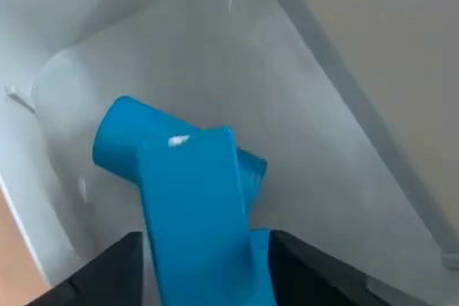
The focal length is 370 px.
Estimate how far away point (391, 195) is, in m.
0.155
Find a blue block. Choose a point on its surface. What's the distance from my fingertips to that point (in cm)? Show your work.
Where the fingertips would meet: pixel (211, 246), depth ≈ 10.9 cm
Blue block: pixel (209, 256), depth ≈ 10.6 cm
Forward = object depth - fingertip depth = 10.6 - 10.9 = -0.3 cm
Right of the fingertips ≈ -0.1 cm
Down from the fingertips ≈ 0.3 cm
Distance = √(forward² + right² + down²) = √((-0.3)² + (-0.1)² + 0.3²) = 0.4 cm
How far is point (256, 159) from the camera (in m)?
0.136
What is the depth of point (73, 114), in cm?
17.2
